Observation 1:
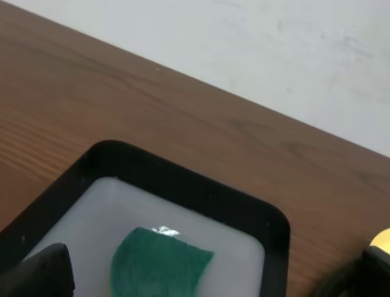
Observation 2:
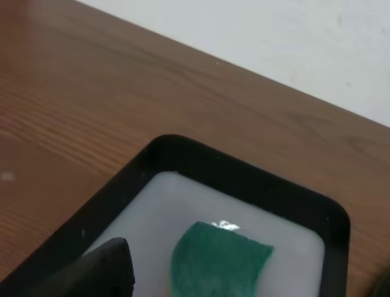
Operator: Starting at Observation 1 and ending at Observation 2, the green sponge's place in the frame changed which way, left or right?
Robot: right
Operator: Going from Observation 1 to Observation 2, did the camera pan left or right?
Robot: left
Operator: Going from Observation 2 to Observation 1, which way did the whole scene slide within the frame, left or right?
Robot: left
